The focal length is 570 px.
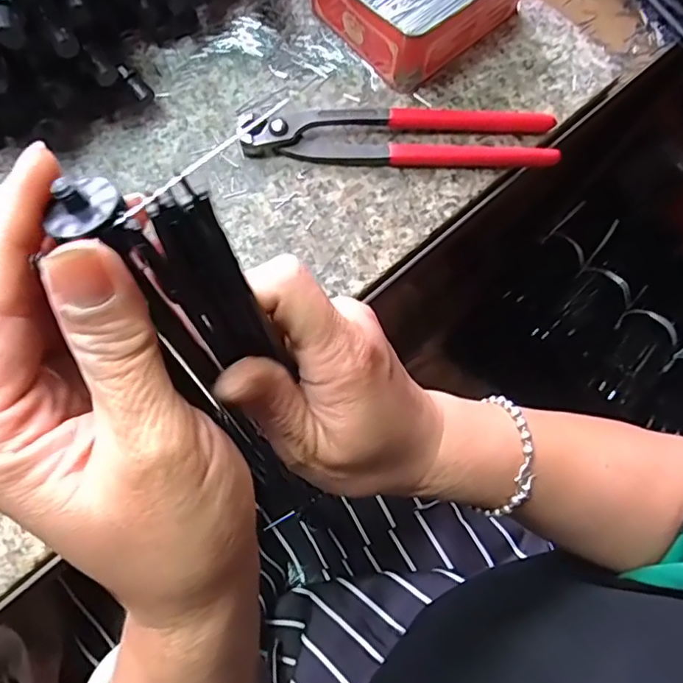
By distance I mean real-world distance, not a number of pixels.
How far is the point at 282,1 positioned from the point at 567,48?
19.7 cm

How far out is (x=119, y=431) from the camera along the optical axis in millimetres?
135

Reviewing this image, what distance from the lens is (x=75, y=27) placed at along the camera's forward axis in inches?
11.67

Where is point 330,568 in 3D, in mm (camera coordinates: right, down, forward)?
(-9, 181, 456)

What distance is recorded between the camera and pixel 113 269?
130 millimetres

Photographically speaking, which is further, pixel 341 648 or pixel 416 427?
pixel 341 648

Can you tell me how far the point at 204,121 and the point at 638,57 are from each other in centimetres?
31.9

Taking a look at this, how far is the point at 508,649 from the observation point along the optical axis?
26.1cm

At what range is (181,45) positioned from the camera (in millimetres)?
373

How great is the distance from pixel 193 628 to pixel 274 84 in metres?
0.324

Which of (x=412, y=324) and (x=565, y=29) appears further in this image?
(x=412, y=324)

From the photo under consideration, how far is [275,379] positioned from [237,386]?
17mm

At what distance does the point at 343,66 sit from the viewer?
1.226 ft

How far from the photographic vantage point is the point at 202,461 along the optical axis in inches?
5.66

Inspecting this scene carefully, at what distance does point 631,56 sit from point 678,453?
0.970 feet

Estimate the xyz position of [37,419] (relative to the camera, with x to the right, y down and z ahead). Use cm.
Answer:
(-7.7, 2.0, 14.2)

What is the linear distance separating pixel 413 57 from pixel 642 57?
0.194 meters

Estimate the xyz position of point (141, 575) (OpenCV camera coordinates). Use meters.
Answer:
(-0.051, 0.060, 0.145)

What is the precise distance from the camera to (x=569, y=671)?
0.762 ft

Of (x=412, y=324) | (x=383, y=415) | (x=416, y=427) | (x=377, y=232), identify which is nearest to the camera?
(x=383, y=415)

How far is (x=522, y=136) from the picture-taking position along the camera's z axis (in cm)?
36.5

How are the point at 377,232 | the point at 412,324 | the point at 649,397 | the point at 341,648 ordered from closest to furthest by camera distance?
1. the point at 377,232
2. the point at 341,648
3. the point at 649,397
4. the point at 412,324

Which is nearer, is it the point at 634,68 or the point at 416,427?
the point at 416,427
